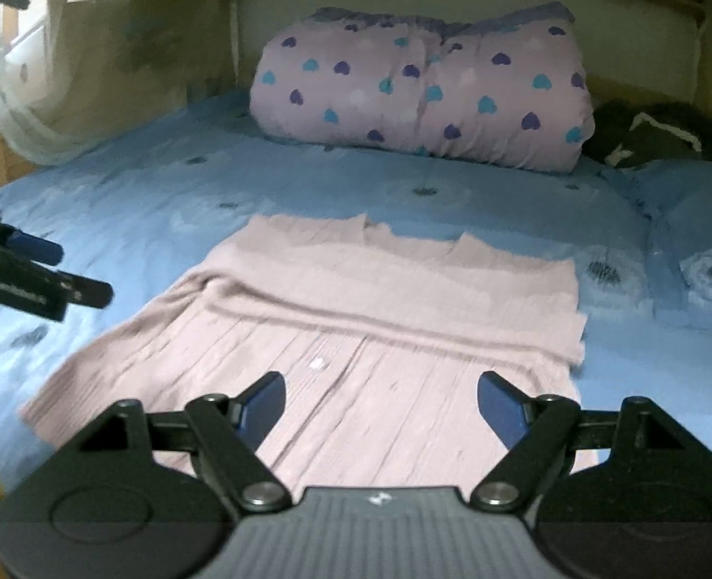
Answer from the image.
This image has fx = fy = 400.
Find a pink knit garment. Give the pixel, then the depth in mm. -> (354, 348), 346 mm
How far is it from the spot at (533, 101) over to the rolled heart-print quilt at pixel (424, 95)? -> approx. 244 mm
